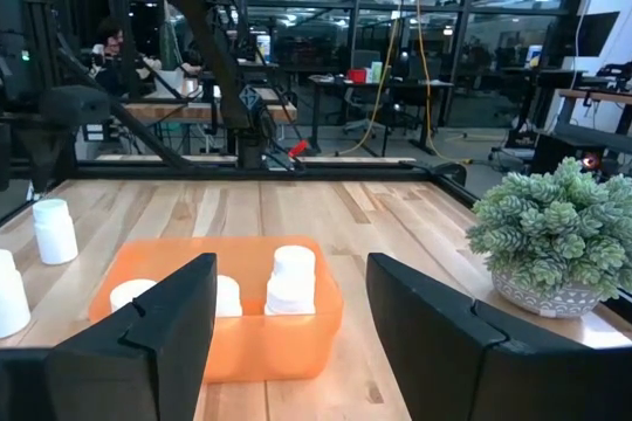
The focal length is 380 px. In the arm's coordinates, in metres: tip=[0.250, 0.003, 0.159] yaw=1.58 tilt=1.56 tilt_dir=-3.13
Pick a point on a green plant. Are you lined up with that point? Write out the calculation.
Green plant: at (556, 232)
Where the gripper would land if lowered straight down: below the image
Gap right in the image ≈ 0.241 m
Gap up in the image ≈ 0.202 m
Image right, in the arm's axes = (cos(yaw), sin(yaw)) = (cos(1.58), sin(1.58)) = (-0.009, 1.000)
Image up, in the arm's axes = (-sin(yaw), cos(yaw)) = (-1.000, -0.009)
Move = gap right * image right + gap up * image up = 0.241 * (-0.009, 1.000) + 0.202 * (-1.000, -0.009) = (-0.204, 0.239) m
Goal = tip + move = (0.250, 0.003) + (-0.204, 0.239) = (0.046, 0.242) m
Distance to move = sqrt((-0.204)^2 + 0.239^2) = 0.314 m
Lined up (within 0.02 m)? 0.314 >= 0.02, so no
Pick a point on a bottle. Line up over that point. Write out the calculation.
Bottle: at (54, 226)
Where the gripper would land if lowered straight down: below the image
Gap right in the image ≈ -0.255 m
Gap up in the image ≈ 0.308 m
Image right, in the arm's axes = (cos(yaw), sin(yaw)) = (cos(1.58), sin(1.58)) = (-0.009, 1.000)
Image up, in the arm's axes = (-sin(yaw), cos(yaw)) = (-1.000, -0.009)
Move = gap right * image right + gap up * image up = -0.255 * (-0.009, 1.000) + 0.308 * (-1.000, -0.009) = (-0.306, -0.258) m
Goal = tip + move = (0.250, 0.003) + (-0.306, -0.258) = (-0.056, -0.255) m
Distance to move = sqrt((-0.306)^2 + (-0.258)^2) = 0.400 m
Lined up before the move (within 0.02 m)? 0.400 >= 0.02, so no
